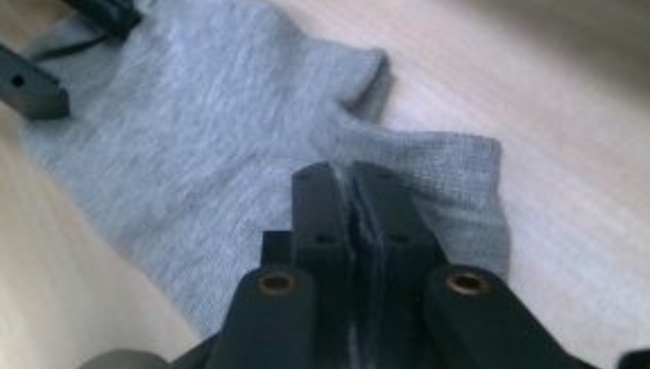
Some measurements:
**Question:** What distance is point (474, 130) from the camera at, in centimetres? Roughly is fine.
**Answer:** Roughly 11 centimetres from the viewpoint.

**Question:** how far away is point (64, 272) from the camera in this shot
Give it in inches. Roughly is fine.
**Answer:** Looks like 5 inches.

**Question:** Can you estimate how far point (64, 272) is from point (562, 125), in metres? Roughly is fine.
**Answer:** Looks like 0.13 metres.

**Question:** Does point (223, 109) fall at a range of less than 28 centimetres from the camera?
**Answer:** Yep

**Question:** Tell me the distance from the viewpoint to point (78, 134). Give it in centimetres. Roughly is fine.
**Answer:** Maybe 14 centimetres.

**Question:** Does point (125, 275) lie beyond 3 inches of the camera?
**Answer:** Yep

